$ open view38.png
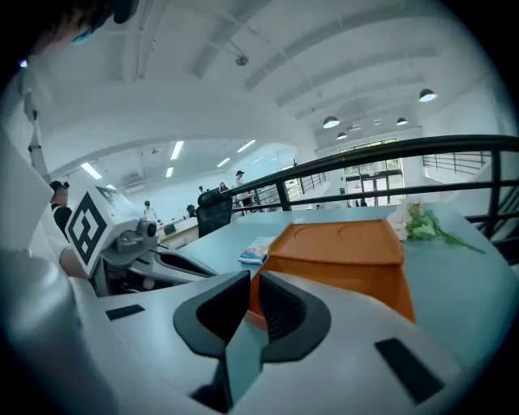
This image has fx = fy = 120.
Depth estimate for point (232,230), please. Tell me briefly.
Along the camera's viewing axis, point (232,230) is 72.5 centimeters out.

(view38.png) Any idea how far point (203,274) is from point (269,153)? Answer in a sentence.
Taking depth into account, point (203,274) and point (269,153) are 510.8 centimeters apart.

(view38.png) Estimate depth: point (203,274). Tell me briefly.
Point (203,274) is at a depth of 12.8 centimeters.

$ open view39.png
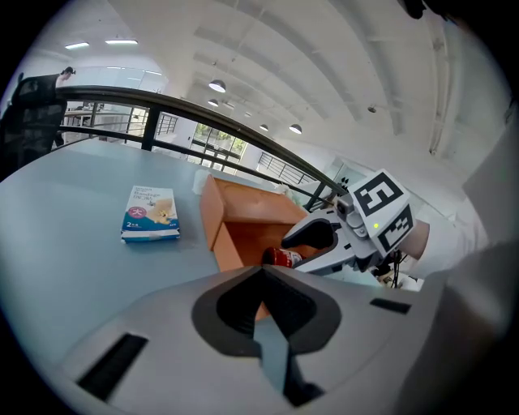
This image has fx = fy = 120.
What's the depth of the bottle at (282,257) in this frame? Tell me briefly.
The bottle at (282,257) is at a depth of 17.5 centimeters.

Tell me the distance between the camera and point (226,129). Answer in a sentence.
From the viewpoint of this photo, point (226,129) is 56.0 centimeters away.

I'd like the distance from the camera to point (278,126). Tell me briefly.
The camera is separated from point (278,126) by 486.4 centimeters.

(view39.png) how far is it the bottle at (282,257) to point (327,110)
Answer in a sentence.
The estimated distance from point (327,110) to the bottle at (282,257) is 516.1 centimeters.

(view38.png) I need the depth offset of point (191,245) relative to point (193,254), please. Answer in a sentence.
Point (191,245) is more remote from the camera than point (193,254) by 14.0 centimeters.

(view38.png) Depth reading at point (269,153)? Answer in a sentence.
The estimated depth of point (269,153) from the camera is 463.1 centimeters.

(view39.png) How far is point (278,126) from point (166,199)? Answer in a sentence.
The segment joining point (278,126) and point (166,199) has a length of 597.0 centimeters.

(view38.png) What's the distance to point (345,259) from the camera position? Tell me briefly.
The scene depth at point (345,259) is 16.6 centimeters.

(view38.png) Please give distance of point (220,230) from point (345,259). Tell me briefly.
Point (220,230) and point (345,259) are 73.9 centimeters apart.

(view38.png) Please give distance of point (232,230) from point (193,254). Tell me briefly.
The distance from point (232,230) to point (193,254) is 26.9 centimeters.

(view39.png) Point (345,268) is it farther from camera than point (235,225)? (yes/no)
Yes.

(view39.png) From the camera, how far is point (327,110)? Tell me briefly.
The range from the camera to point (327,110) is 325.9 centimeters.

